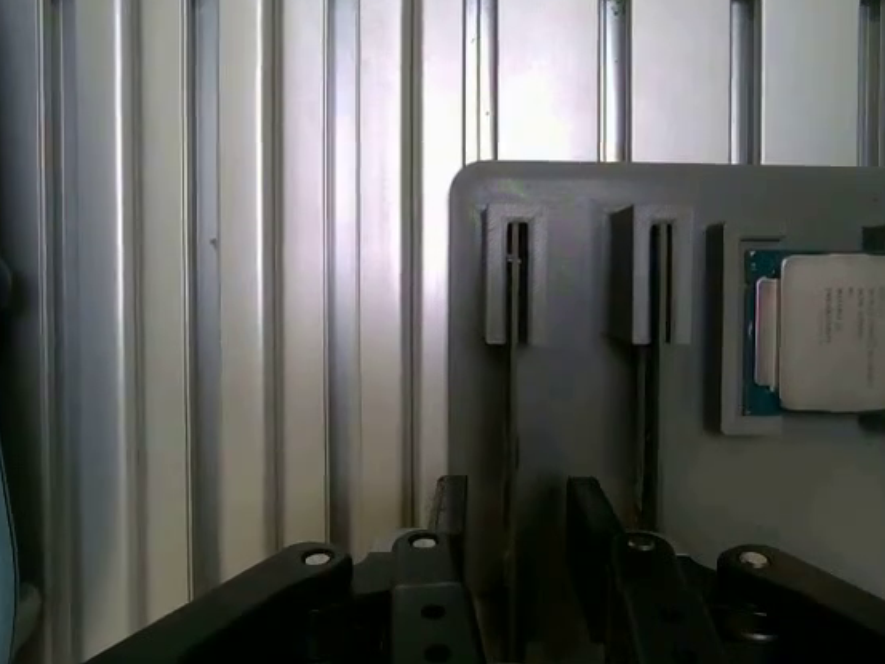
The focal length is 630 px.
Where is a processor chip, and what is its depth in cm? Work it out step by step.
Position in the image: (840, 320)
Endpoints: (838, 253), (838, 412)
Size in the image = 412 − 253 = 159 px
True size ≈ 4.3 cm
Depth = focal length × true size / size in the image = 630 × 4.3 / 159 = 17.0 cm
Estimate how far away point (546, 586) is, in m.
0.179
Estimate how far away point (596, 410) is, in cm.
17.9
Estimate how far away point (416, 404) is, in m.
0.186
